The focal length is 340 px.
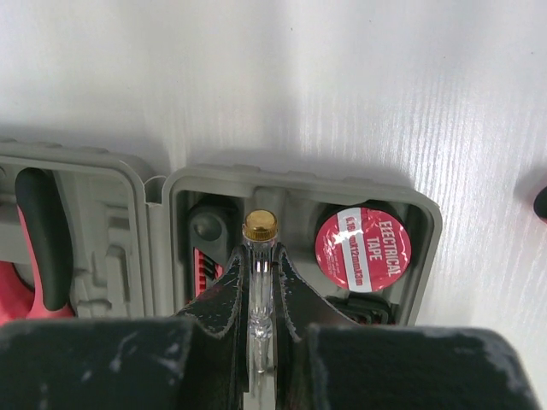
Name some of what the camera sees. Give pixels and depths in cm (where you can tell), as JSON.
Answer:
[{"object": "red electrical tape roll", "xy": [363, 248], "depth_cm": 15.1}, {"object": "clear tester screwdriver", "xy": [259, 225]}]

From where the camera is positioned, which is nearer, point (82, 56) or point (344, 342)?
point (344, 342)

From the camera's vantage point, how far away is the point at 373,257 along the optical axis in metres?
0.151

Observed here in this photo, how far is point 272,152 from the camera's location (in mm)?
162

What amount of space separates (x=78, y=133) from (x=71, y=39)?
45 millimetres

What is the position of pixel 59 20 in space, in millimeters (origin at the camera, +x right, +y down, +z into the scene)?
(-101, -88, 156)

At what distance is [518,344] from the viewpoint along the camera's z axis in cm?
17.8

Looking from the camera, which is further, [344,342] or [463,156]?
[463,156]

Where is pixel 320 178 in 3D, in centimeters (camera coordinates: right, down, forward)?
(2.1, -1.3, 15.3)

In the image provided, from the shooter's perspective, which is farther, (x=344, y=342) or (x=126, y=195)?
(x=126, y=195)

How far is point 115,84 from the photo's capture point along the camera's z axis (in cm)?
16.2

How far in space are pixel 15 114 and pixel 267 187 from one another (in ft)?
0.470

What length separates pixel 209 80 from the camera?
15.5 cm

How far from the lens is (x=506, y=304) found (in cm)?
17.1

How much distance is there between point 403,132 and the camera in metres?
0.149

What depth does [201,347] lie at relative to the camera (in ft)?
0.106

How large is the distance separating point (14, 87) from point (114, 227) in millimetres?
88

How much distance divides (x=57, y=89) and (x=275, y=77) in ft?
0.367
